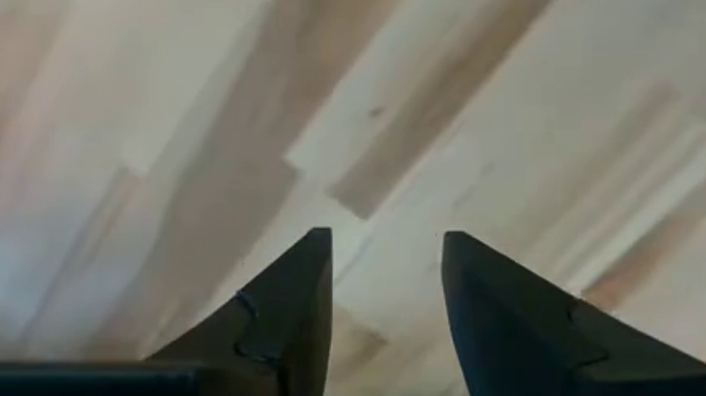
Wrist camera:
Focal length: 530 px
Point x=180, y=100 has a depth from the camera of 0.219 m.
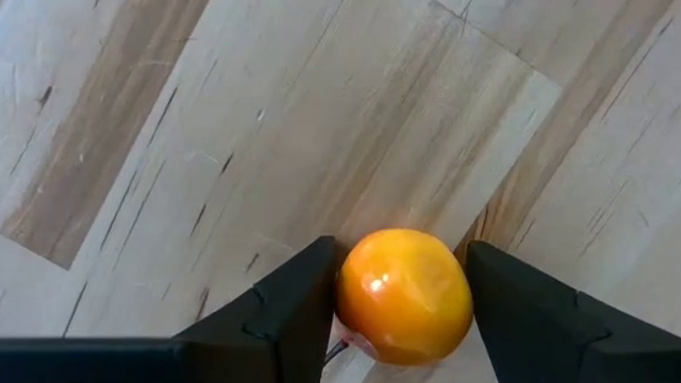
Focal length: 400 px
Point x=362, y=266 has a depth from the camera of 0.080 m.
